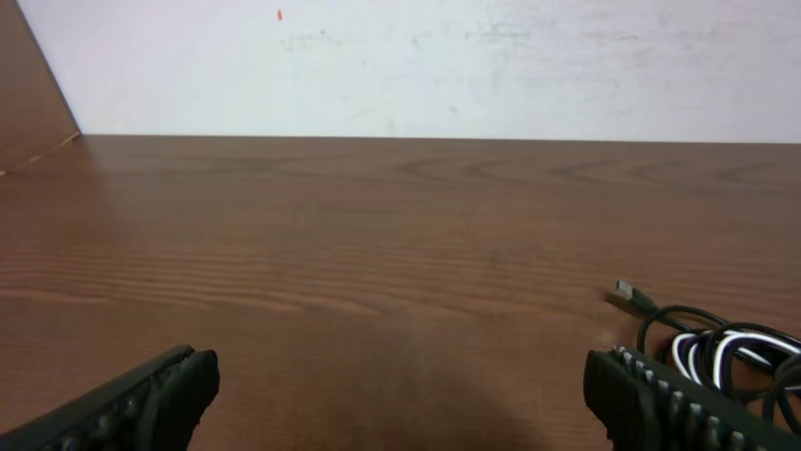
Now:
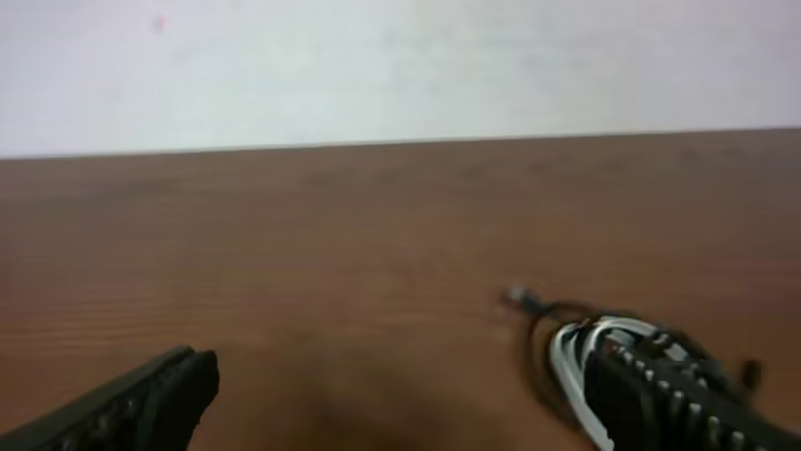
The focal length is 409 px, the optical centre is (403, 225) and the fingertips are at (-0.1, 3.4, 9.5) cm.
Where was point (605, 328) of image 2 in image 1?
[734, 341]
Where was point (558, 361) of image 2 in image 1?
[676, 368]
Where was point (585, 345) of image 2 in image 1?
[713, 352]
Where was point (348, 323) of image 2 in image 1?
[434, 305]
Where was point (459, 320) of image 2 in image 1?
[557, 312]
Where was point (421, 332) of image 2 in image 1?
[513, 320]
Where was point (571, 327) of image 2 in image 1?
[690, 335]
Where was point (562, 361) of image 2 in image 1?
[681, 369]
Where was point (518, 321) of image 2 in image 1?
[626, 320]
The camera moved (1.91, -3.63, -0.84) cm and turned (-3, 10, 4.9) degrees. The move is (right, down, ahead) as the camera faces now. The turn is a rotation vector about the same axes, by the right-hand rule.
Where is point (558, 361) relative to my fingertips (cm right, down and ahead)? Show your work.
Match in image 1: (676, 368)
Lens distortion: small
Corrected for the turn = (676, 368) rotated by (3, -10, -4.9) degrees = (589, 314)
Parallax in y = 314 - 361 = -47 px
Pixels from centre = 314 - 225 = 89 px
Depth = (focal length * move down - pixels from centre * move ahead) / parallax = (409 * (-3.63) - 89 * (-0.84)) / (-47) = (-1484.67 - (-74.76)) / (-47) = -1409.91 / (-47) = 30.0 cm
Right of the camera = (x - centre x) * depth / focal length = (558 - 403) * 30.0 / 409 = 11.4 cm
Down from the camera = (y - centre y) * depth / focal length = (361 - 225) * 30.0 / 409 = 10.0 cm
Offset = (right, down, depth) - fingertips = (11.4, 10.0, 30.0) - (-0.1, 3.4, 9.5) = (11.5, 6.6, 20.5) cm
Between the fingers? no
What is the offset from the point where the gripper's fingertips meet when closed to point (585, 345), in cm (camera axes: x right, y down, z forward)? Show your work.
Match in image 1: (713, 352)
Lens distortion: small
Corrected for the turn = (713, 352) rotated by (3, -10, -4.9) degrees = (617, 296)
Parallax in y = 296 - 345 = -49 px
Pixels from centre = 296 - 225 = 71 px
Depth = (focal length * move down - pixels from centre * move ahead) / parallax = (409 * (-3.63) - 71 * (-0.84)) / (-49) = (-1484.67 - (-59.64)) / (-49) = -1425.03 / (-49) = 29.1 cm
Right of the camera = (x - centre x) * depth / focal length = (585 - 403) * 29.1 / 409 = 12.9 cm
Down from the camera = (y - centre y) * depth / focal length = (345 - 225) * 29.1 / 409 = 8.5 cm
Offset = (right, down, depth) - fingertips = (12.9, 8.5, 29.1) - (-0.1, 3.4, 9.5) = (13.0, 5.1, 19.6) cm
Between the fingers? no
